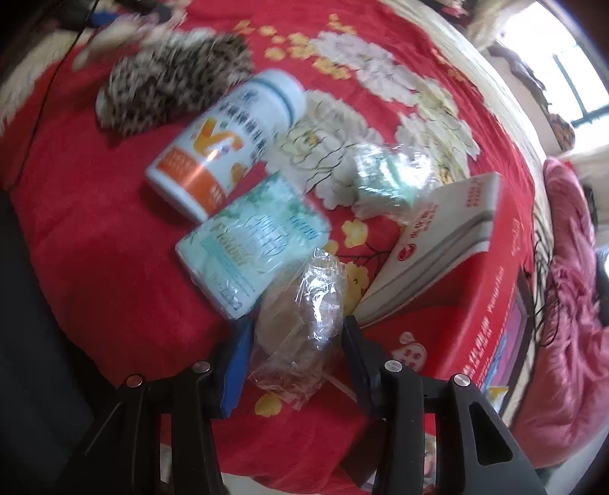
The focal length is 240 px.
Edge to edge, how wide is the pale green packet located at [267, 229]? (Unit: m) I'd say 0.044 m.
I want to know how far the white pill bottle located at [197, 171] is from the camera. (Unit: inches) Maybe 4.1 in.
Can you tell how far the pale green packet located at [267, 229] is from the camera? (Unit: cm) It's about 12.3 cm away.
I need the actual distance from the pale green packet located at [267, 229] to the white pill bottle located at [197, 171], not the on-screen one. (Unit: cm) Roughly 4.8 cm in a straight line.
